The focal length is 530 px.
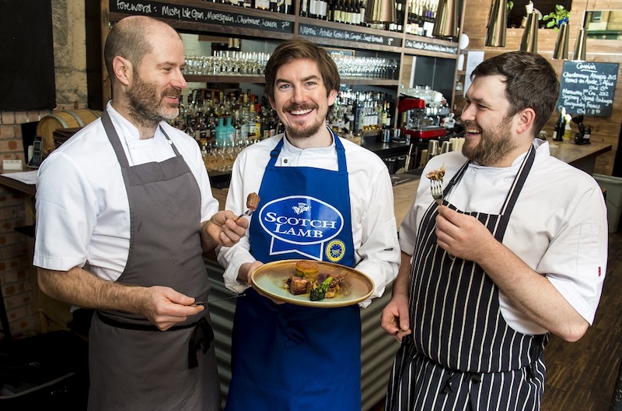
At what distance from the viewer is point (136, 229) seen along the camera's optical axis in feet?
5.68

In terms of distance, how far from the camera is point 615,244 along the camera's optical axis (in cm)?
704

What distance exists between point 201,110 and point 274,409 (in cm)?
340

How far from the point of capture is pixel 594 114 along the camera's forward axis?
27.0 ft

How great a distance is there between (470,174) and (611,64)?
7647 millimetres

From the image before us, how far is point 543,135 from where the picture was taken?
596 cm

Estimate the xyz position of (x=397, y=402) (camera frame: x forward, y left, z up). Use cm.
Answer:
(186, -30, -69)

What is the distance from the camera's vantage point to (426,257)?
1.81 m

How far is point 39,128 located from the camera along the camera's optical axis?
138 inches

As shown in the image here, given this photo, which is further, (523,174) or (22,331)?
(22,331)

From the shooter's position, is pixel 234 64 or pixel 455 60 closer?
pixel 234 64

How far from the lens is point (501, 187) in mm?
1691

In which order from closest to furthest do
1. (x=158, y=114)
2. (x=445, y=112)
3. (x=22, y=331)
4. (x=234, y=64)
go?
(x=158, y=114) < (x=22, y=331) < (x=234, y=64) < (x=445, y=112)

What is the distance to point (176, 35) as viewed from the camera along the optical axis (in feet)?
6.23

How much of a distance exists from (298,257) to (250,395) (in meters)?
0.55

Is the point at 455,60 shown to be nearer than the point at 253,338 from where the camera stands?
No

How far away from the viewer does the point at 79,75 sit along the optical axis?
12.6ft

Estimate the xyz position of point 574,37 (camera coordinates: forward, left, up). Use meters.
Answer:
(8.51, -4.20, 2.67)

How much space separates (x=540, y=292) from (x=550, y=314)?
0.23ft

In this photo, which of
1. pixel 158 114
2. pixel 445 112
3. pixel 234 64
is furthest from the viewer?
pixel 445 112

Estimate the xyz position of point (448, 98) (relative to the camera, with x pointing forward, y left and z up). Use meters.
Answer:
(8.75, -2.25, 1.75)

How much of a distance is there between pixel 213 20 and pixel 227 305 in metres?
2.62

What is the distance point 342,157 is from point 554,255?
0.81m
